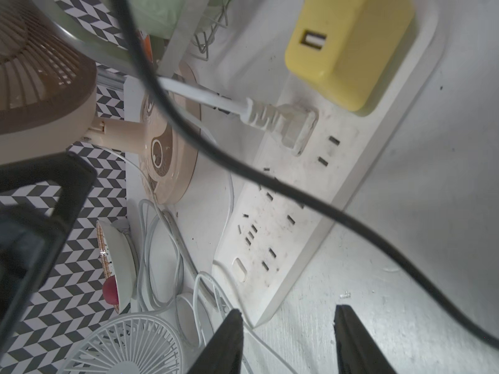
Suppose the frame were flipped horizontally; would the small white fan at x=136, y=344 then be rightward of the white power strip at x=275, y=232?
yes
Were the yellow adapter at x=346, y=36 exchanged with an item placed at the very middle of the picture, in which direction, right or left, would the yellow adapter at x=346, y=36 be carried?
left
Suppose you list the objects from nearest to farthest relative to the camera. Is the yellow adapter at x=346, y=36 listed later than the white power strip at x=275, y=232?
no
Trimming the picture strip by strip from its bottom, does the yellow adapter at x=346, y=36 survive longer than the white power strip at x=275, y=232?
yes
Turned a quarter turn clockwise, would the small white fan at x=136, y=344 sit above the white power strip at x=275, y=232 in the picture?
yes
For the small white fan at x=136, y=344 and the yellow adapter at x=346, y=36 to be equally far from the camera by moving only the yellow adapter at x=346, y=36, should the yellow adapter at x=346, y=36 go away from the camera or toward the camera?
away from the camera
